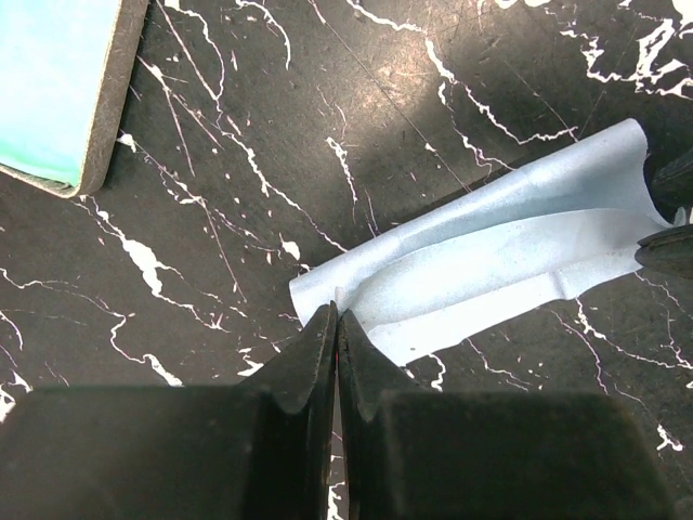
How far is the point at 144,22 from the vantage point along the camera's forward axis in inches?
6.48

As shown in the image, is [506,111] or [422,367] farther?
[422,367]

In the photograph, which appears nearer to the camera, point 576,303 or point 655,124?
point 655,124

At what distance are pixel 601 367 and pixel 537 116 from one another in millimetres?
109

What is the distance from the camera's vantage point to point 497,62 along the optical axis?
154 mm

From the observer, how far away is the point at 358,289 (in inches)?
6.48

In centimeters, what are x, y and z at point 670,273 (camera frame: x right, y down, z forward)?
(10.0, 0.3, 12.6)

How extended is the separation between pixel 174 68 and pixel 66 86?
4.7 centimetres

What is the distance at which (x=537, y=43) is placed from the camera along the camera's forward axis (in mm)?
151

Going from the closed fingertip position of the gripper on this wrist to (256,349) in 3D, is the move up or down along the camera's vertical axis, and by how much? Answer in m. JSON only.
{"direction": "down", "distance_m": 0.021}

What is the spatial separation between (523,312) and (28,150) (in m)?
0.221

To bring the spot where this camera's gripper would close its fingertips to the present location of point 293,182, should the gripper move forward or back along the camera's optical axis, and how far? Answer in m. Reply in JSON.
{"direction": "forward", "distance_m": 0.025}

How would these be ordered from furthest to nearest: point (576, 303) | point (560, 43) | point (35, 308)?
1. point (35, 308)
2. point (576, 303)
3. point (560, 43)

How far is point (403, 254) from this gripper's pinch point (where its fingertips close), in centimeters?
3.8

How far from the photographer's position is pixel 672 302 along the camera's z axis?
0.170 meters

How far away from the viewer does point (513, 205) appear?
15.8 cm

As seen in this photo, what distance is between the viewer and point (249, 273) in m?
0.187

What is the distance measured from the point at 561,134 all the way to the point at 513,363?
9.6cm

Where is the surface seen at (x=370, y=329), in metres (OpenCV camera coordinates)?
(0.014, 0.029, 0.184)

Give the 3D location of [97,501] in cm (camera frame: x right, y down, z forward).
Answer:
(-1.6, 1.6, 2.9)

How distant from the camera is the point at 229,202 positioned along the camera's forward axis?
180mm

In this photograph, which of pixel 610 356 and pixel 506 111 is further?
pixel 610 356

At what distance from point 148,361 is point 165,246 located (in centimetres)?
6.0

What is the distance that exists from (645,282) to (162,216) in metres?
0.203

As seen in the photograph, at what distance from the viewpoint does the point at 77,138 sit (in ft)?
0.578

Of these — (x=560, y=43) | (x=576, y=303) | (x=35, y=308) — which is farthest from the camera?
(x=35, y=308)

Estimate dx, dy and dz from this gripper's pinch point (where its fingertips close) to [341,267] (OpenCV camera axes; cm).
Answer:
(0.3, -1.7, 2.4)
